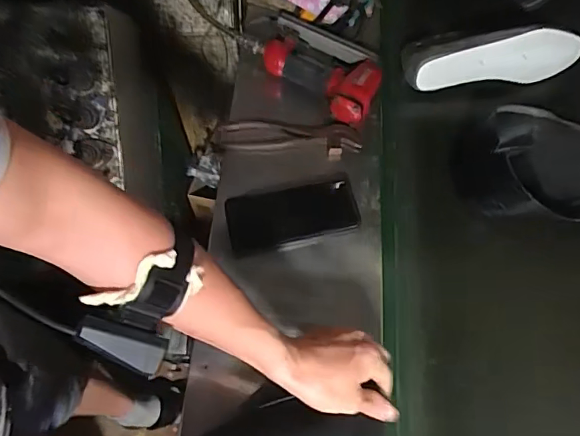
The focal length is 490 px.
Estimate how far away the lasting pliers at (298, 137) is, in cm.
69.8
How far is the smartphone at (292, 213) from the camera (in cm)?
64.2
